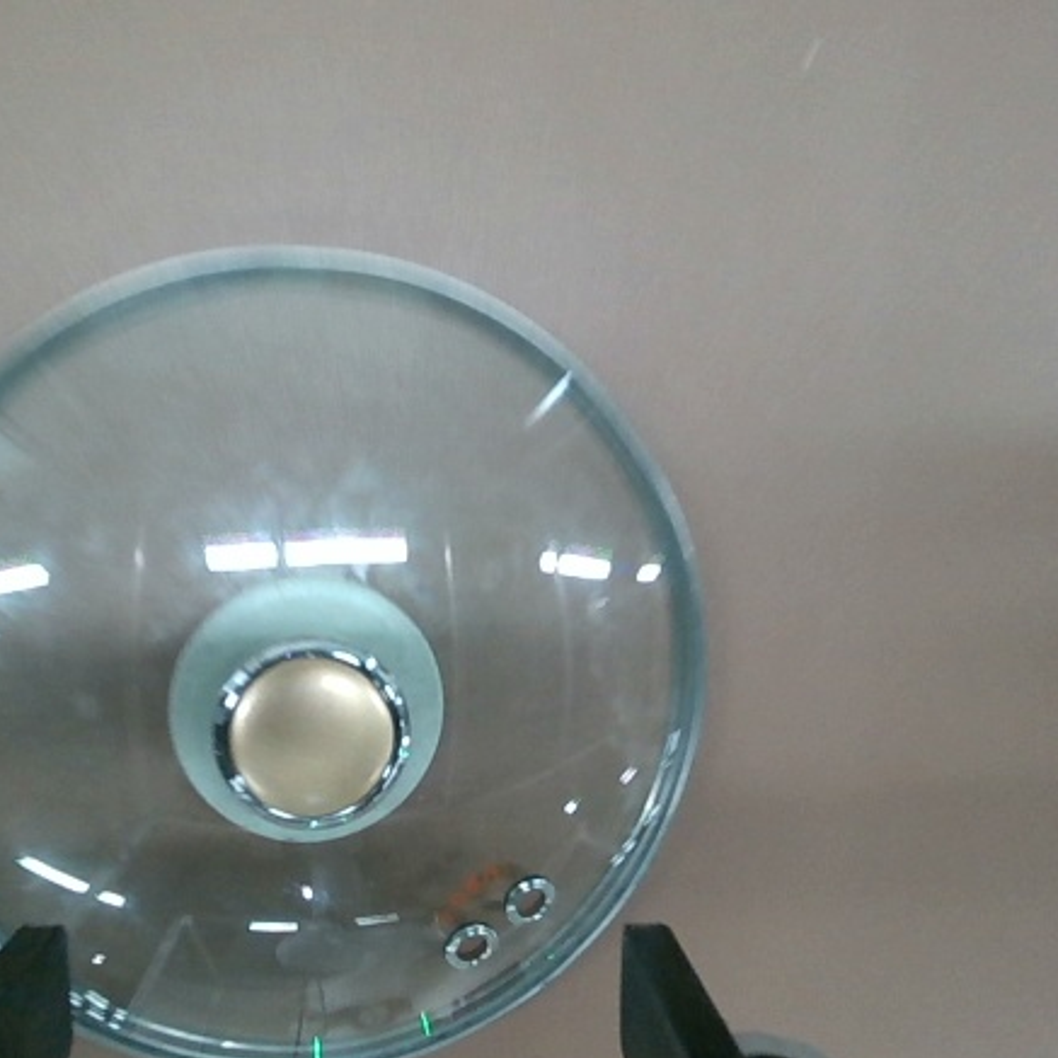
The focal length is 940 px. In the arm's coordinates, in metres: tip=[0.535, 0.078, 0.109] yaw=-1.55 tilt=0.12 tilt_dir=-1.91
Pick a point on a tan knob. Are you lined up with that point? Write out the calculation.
Tan knob: at (311, 732)
Spot straight below the gripper: (333, 816)
Error right in the image ≈ -0.005 m
Error up in the image ≈ 0.022 m
Image right, in the arm's axes = (cos(yaw), sin(yaw)) = (cos(-1.55), sin(-1.55)) = (0.021, -1.000)
Image up, in the arm's axes = (-sin(yaw), cos(yaw)) = (1.000, 0.021)
Move = error right × image right + error up × image up = -0.005 × (0.021, -1.000) + 0.022 × (1.000, 0.021) = (0.022, 0.005) m
Goal = tip + move = (0.535, 0.078) + (0.022, 0.005) = (0.557, 0.083) m
Distance to move = √(0.022² + 0.005²) = 0.023 m
Lined up (within 0.02 m)? 0.023 ≥ 0.02, so no
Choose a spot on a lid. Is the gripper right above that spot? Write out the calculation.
Lid: at (284, 611)
Spot straight below the gripper: (333, 816)
Error right in the image ≈ -0.010 m
Error up in the image ≈ 0.048 m
Image right, in the arm's axes = (cos(yaw), sin(yaw)) = (cos(-1.55), sin(-1.55)) = (0.021, -1.000)
Image up, in the arm's axes = (-sin(yaw), cos(yaw)) = (1.000, 0.021)
Move = error right × image right + error up × image up = -0.010 × (0.021, -1.000) + 0.048 × (1.000, 0.021) = (0.048, 0.011) m
Goal = tip + move = (0.535, 0.078) + (0.048, 0.011) = (0.583, 0.089) m
Distance to move = √(0.048² + 0.011²) = 0.049 m
Lined up (within 0.02 m)? 0.049 ≥ 0.02, so no
